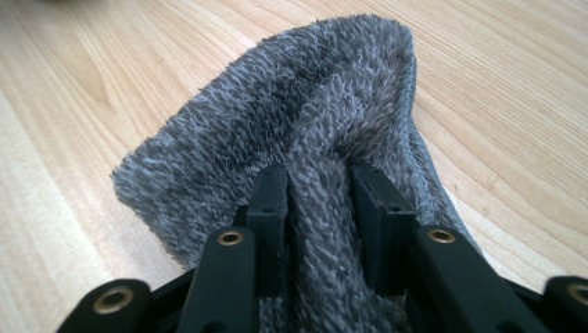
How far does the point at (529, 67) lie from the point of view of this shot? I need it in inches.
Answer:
I'd estimate 7.0 inches.
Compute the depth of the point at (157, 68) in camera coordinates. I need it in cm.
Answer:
About 17.0 centimeters from the camera.
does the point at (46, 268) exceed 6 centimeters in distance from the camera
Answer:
Yes
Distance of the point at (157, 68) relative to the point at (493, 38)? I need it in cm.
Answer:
20.6 centimeters
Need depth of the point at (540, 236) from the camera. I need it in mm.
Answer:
Estimated at 132 millimeters.
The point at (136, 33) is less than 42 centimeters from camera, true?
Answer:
Yes
